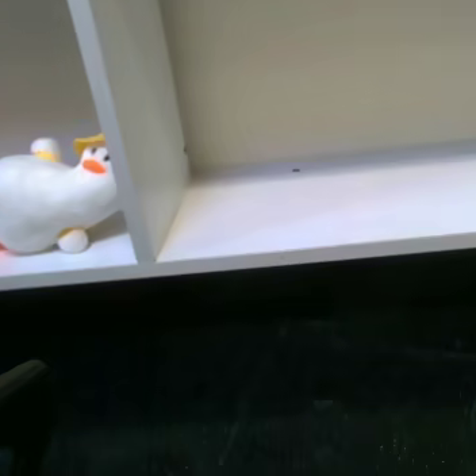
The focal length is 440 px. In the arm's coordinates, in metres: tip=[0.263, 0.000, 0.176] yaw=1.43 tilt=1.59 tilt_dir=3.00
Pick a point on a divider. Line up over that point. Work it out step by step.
Divider: at (115, 14)
Going straight down, the gripper lands: below the image
Error right in the image ≈ -0.093 m
Error up in the image ≈ 0.242 m
Image right, in the arm's axes = (cos(yaw), sin(yaw)) = (cos(1.43), sin(1.43)) = (0.140, 0.990)
Image up, in the arm's axes = (-sin(yaw), cos(yaw)) = (-0.990, 0.140)
Move = error right × image right + error up × image up = -0.093 × (0.140, 0.990) + 0.242 × (-0.990, 0.140) = (-0.253, -0.058) m
Target = tip + move = (0.263, 0.000) + (-0.253, -0.058) = (0.010, -0.058) m
Distance to move = √((-0.253)² + (-0.058)²) = 0.260 m
Lined up before the move (within 0.02 m)? 0.260 ≥ 0.02, so no
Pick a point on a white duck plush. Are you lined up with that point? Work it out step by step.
White duck plush: at (46, 199)
Going straight down, the gripper lands: below the image
Error right in the image ≈ -0.172 m
Error up in the image ≈ 0.223 m
Image right, in the arm's axes = (cos(yaw), sin(yaw)) = (cos(1.43), sin(1.43)) = (0.140, 0.990)
Image up, in the arm's axes = (-sin(yaw), cos(yaw)) = (-0.990, 0.140)
Move = error right × image right + error up × image up = -0.172 × (0.140, 0.990) + 0.223 × (-0.990, 0.140) = (-0.245, -0.139) m
Target = tip + move = (0.263, 0.000) + (-0.245, -0.139) = (0.018, -0.139) m
Distance to move = √((-0.245)² + (-0.139)²) = 0.282 m
Lined up (within 0.02 m)? 0.282 ≥ 0.02, so no
